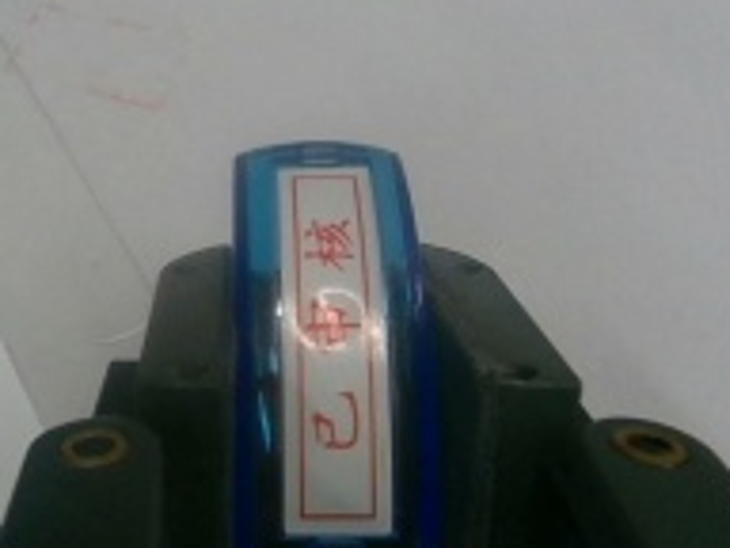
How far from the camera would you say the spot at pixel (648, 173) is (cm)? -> roughly 19.9 cm
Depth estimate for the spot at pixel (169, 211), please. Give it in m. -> roughly 0.184 m
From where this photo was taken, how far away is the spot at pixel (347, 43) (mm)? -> roughly 209 mm
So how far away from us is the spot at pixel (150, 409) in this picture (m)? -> roughly 0.073 m
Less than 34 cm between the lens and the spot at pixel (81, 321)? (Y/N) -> Y
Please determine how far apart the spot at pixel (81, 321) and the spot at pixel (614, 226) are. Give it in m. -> roughly 0.118 m
